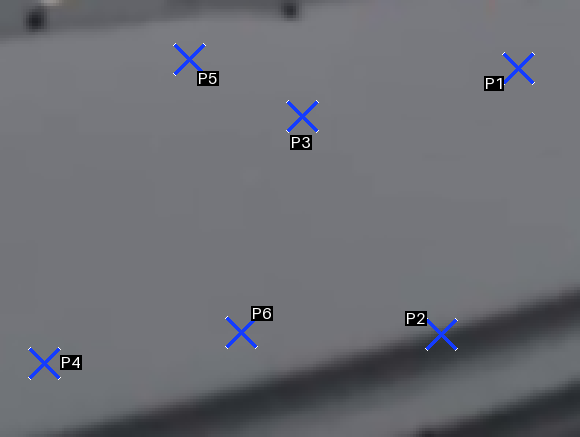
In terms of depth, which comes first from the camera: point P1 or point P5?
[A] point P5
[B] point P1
[A] point P5
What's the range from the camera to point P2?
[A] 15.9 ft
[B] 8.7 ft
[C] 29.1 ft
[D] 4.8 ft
[A] 15.9 ft
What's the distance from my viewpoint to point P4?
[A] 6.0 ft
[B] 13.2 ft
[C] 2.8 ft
[B] 13.2 ft
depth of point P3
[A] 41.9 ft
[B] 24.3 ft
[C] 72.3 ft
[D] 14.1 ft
[D] 14.1 ft
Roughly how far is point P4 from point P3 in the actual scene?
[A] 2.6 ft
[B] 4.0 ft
[B] 4.0 ft
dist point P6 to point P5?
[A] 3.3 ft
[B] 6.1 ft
[A] 3.3 ft
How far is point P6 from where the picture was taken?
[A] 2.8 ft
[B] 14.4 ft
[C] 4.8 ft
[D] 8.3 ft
[B] 14.4 ft
